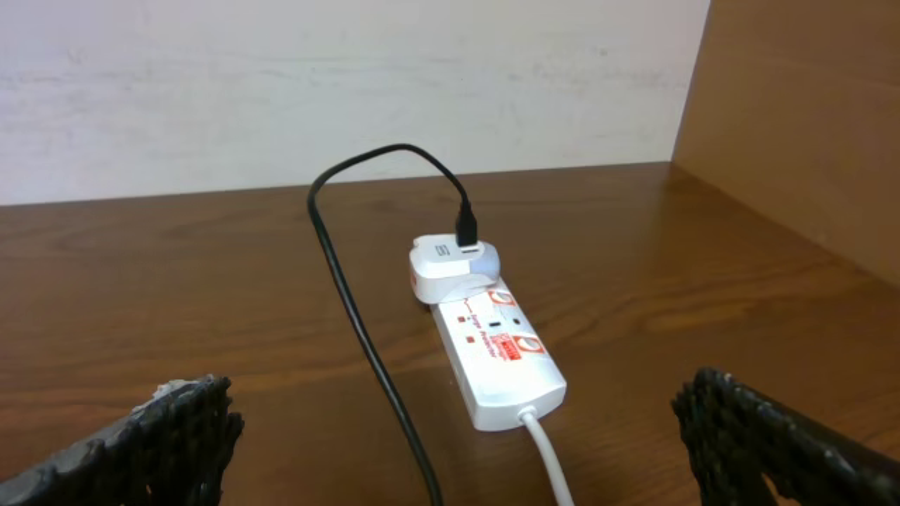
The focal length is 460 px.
the white adapter @ [452, 269], width
Tell me briefly.

About 68 mm across.

Checking: how far is the white adapter @ [452, 269] from my camera right now? Tell me briefly.

Looks like 349 mm.

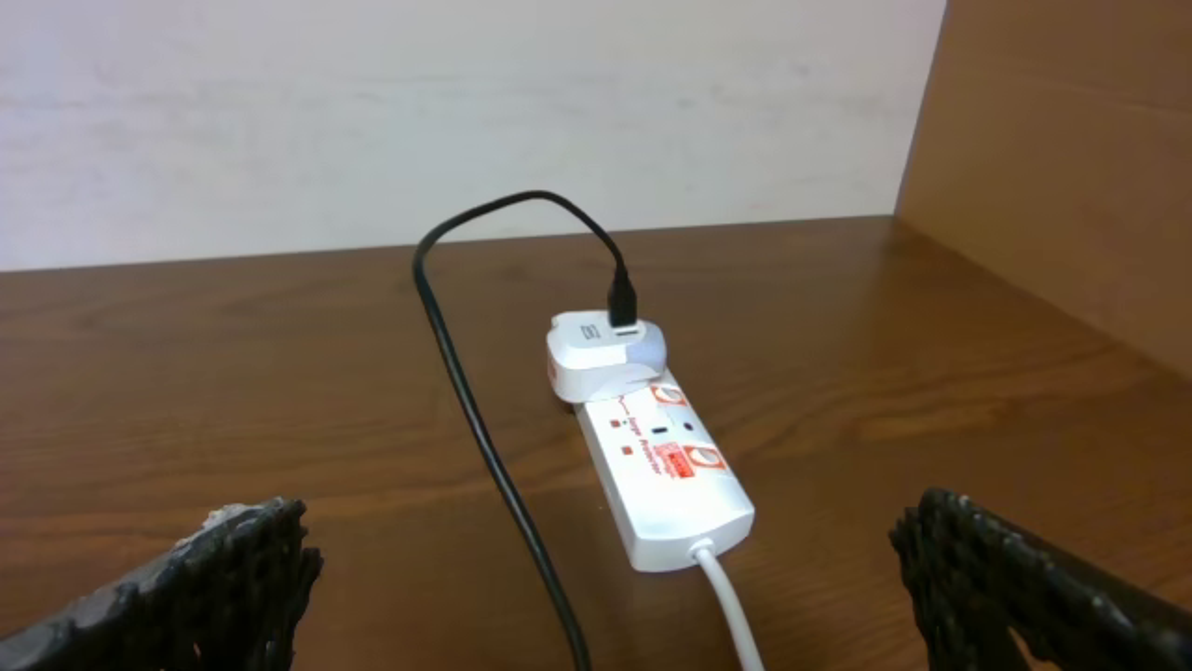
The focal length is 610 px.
Checking: how far is the white adapter @ [606, 360] from my camera right now? Tell me briefly.

Looks like 349 mm.

